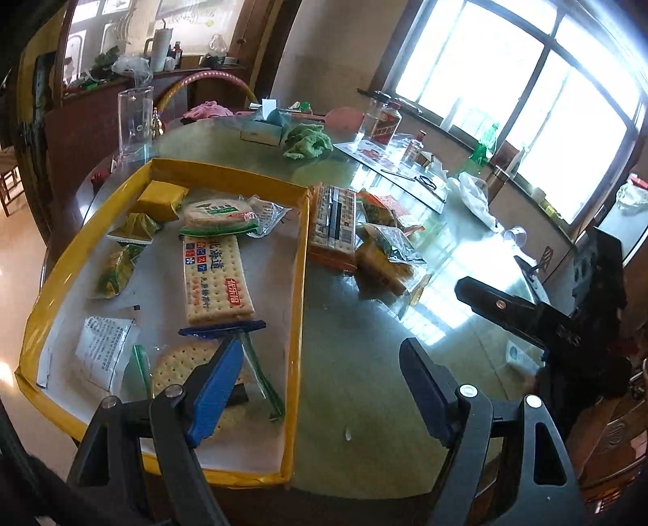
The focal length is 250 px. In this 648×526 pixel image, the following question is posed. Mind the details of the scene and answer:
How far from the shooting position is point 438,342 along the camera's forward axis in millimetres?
313

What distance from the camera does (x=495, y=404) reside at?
0.208 ft

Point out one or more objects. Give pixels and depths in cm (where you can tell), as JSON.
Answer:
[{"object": "yellow-rimmed tray", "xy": [302, 259], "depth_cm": 23.6}, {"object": "clear jug", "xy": [134, 117]}, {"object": "round cracker pack", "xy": [184, 364], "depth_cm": 15.7}]

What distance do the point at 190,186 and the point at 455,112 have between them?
1648 mm

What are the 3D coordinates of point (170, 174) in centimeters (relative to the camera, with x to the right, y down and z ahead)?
(-20.7, -13.7, 27.8)

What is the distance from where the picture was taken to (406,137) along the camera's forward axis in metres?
0.87

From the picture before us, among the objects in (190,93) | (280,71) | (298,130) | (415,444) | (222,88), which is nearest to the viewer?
(415,444)

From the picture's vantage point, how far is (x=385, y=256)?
0.30 meters

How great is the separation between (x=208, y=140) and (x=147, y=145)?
0.13 metres

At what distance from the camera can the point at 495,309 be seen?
13.4 cm

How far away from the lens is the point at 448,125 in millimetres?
1264

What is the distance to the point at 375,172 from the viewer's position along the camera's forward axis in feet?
1.84

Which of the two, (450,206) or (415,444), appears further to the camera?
(450,206)

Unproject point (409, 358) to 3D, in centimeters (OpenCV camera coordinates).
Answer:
(3.9, 3.7, 10.1)

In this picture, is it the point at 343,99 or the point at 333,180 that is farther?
the point at 343,99

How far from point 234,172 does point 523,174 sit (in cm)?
179.4

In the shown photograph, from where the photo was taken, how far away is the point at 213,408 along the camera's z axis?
75mm

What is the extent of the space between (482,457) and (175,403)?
0.09 meters
